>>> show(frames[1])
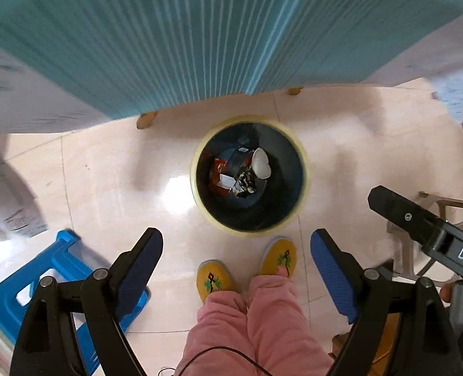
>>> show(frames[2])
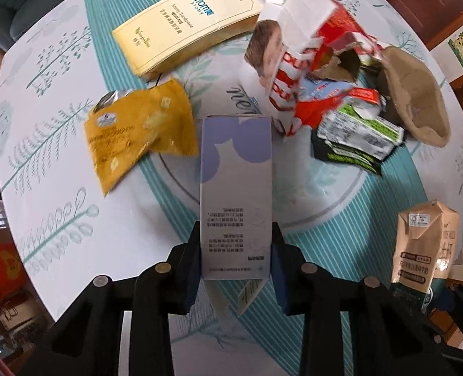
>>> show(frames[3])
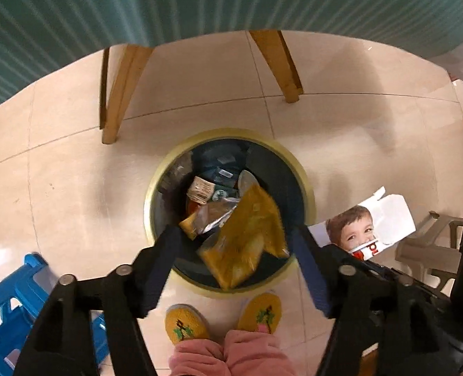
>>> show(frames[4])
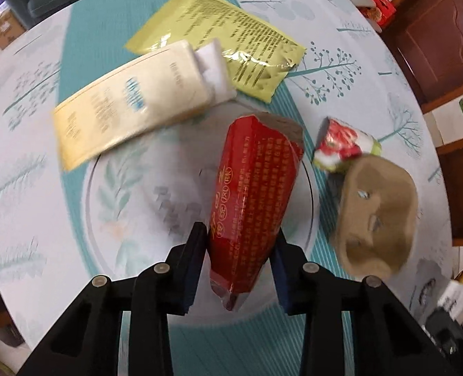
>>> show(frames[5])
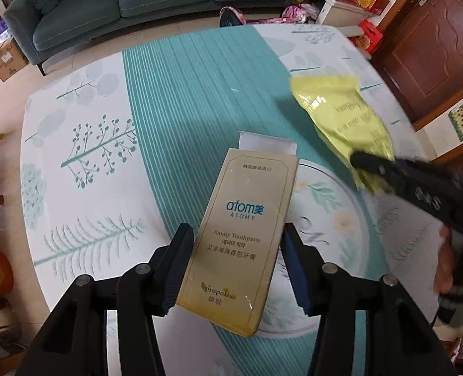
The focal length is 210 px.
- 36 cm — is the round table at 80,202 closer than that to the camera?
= yes
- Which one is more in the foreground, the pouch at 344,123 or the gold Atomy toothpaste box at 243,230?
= gold Atomy toothpaste box
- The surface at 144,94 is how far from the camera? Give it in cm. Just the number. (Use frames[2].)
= 12.9
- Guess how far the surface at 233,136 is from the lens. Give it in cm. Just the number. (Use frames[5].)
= 23.1
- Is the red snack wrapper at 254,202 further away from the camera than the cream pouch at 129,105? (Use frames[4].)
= no
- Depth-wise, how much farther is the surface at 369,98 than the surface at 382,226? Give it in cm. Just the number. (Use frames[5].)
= 6.2
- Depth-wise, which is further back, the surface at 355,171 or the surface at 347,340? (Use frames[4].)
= surface at 347,340
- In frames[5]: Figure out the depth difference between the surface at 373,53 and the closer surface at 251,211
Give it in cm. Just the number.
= 117.0
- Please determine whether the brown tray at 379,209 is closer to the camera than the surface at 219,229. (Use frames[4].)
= no
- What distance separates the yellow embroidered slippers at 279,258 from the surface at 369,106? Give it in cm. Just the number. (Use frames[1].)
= 69.8
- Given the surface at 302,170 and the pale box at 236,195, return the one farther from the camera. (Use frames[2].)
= surface at 302,170
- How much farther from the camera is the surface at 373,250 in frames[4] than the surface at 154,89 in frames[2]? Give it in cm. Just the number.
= 2.6
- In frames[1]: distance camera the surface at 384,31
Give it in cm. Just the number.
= 8.8
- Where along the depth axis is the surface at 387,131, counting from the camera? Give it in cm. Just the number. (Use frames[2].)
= 12.8
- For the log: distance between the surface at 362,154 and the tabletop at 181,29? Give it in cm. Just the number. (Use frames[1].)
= 82.2
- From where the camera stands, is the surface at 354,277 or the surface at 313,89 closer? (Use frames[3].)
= surface at 354,277
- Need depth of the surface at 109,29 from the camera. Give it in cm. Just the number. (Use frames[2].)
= 15.3
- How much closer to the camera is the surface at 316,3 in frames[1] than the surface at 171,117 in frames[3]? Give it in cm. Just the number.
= 41.5
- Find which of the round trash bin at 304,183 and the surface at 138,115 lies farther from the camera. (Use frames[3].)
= surface at 138,115
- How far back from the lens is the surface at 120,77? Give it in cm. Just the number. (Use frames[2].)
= 15.1
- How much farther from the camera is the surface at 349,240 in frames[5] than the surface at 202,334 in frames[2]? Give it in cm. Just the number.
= 7.9
